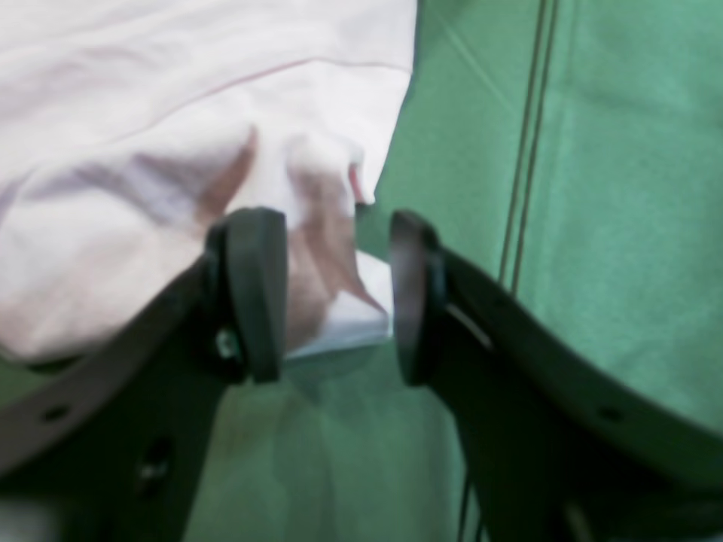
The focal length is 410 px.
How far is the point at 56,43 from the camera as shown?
19.2 centimetres

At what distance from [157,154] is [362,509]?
0.552ft

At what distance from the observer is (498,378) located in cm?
7.2

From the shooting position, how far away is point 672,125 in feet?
0.658

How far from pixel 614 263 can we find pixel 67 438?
0.676ft

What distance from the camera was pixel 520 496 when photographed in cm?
6.9

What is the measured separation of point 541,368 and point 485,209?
137 mm

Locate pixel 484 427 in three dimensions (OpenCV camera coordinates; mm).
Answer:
(23, 29, 79)

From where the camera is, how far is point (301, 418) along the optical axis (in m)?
0.175

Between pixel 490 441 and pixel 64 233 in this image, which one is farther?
pixel 64 233

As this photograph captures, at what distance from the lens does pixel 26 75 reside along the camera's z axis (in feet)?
0.617

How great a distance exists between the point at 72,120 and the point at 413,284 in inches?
7.44

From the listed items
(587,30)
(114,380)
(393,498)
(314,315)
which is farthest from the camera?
(587,30)

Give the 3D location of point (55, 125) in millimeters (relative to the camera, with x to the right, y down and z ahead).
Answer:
(-144, -69, 185)

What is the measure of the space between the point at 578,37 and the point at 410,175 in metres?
0.108

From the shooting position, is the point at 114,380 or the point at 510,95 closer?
the point at 114,380

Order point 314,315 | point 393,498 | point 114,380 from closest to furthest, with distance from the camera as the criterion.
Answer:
point 114,380
point 314,315
point 393,498

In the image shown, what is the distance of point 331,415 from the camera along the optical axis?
0.577ft

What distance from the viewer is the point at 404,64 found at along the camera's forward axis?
197mm

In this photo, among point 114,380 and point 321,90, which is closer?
point 114,380

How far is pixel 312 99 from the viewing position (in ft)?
0.614

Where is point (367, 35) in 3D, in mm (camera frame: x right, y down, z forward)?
(3, -111, 195)
